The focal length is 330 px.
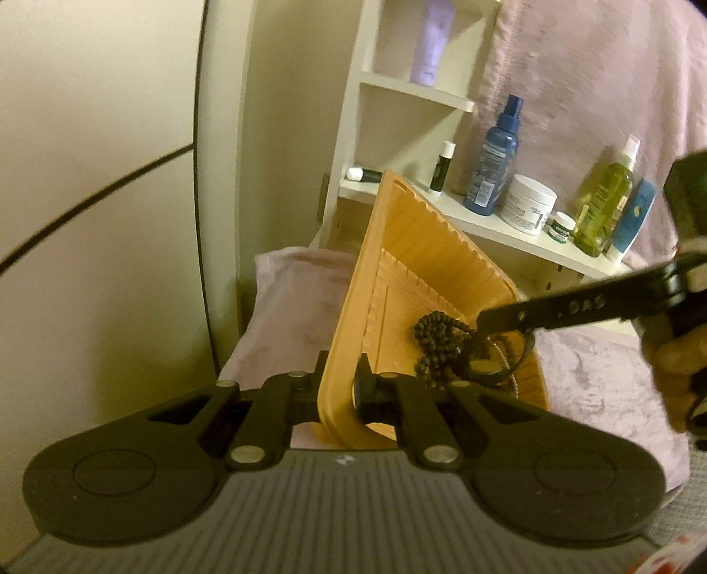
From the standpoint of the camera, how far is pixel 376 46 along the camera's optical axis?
1.010 ft

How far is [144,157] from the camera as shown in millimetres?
305

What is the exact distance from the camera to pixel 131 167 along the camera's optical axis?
29.0 centimetres

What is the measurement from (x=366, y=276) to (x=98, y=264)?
29.4 cm

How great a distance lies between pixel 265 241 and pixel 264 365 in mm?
310

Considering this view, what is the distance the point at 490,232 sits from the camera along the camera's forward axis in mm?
355

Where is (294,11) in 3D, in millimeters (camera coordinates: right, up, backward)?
(-69, 345, -313)

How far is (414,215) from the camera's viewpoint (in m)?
0.311

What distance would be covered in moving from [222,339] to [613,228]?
73.1 centimetres

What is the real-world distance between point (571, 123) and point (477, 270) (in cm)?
24.2

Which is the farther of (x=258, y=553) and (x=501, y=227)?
(x=501, y=227)

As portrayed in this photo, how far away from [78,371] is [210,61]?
405mm

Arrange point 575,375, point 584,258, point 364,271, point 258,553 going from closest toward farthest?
point 258,553, point 364,271, point 575,375, point 584,258

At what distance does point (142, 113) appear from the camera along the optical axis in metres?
0.272

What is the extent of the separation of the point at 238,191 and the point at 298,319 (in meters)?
0.249

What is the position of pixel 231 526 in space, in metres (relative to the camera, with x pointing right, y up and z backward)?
(-0.018, -0.038, -0.038)

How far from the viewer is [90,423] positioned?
0.931 ft

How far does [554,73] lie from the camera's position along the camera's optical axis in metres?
0.287

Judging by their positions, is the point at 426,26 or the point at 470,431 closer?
the point at 470,431

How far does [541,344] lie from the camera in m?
0.353

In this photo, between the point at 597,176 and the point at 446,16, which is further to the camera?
the point at 597,176

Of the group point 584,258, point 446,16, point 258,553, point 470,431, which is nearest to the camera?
point 258,553

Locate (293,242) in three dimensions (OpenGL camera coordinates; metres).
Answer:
(-0.090, 0.062, -0.534)
